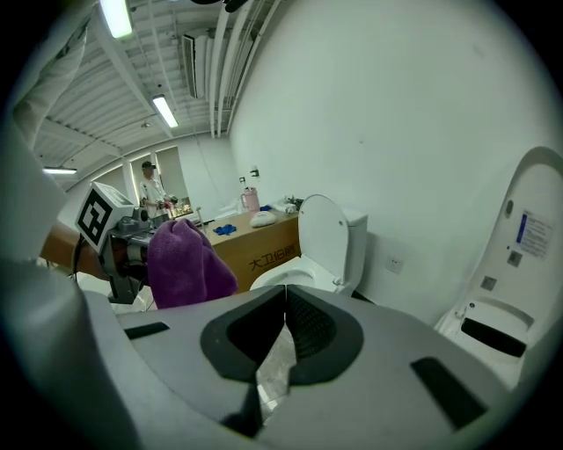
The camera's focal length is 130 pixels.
| camera range to pixel (231, 235) | 0.79 meters |
| pixel (370, 213) to pixel (268, 193) dist | 1.44 meters |
| point-to-point distance pixel (248, 119)–pixel (265, 274) | 2.16 meters |
| pixel (202, 194) or pixel (268, 193) nearer camera | pixel (268, 193) |
| farther from camera (pixel (265, 274) vs pixel (248, 119)) | pixel (248, 119) |
| pixel (215, 117) to pixel (231, 235) straight line | 3.18 meters |
